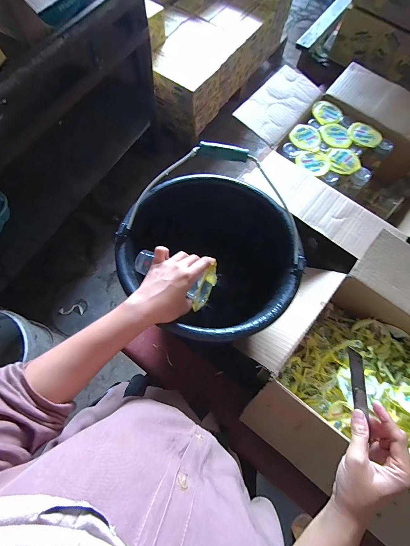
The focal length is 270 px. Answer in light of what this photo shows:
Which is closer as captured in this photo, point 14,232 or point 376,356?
point 376,356

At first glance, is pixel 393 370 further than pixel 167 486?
Yes

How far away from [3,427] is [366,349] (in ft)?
1.799

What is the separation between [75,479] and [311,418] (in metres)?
0.361

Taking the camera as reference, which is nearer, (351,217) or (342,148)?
(351,217)

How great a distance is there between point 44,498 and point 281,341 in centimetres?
38.7

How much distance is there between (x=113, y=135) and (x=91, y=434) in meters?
1.269

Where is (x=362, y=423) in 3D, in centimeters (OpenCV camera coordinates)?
(17.9, 17.2, 30.6)

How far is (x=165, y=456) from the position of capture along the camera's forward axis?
0.234 metres

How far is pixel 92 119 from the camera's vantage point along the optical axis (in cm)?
110.6

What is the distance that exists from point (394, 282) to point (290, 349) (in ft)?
0.758

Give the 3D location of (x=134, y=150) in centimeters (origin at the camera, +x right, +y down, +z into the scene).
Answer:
(-36.7, -64.1, 140.2)

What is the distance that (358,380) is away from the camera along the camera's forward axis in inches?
12.56

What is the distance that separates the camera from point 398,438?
28.4 cm

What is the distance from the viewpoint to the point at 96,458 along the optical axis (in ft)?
0.668

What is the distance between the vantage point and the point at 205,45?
1439 mm

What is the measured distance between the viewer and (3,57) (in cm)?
71.8

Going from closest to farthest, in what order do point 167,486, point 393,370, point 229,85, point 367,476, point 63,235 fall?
point 167,486
point 367,476
point 393,370
point 63,235
point 229,85

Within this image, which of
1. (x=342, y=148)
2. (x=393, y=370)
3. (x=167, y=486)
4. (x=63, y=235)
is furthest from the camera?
(x=63, y=235)

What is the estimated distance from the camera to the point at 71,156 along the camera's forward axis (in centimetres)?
112.9

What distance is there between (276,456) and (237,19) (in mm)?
2113

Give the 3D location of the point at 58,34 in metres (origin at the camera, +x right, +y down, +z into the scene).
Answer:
(-0.435, -0.707, 0.794)

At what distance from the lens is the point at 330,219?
0.539 meters
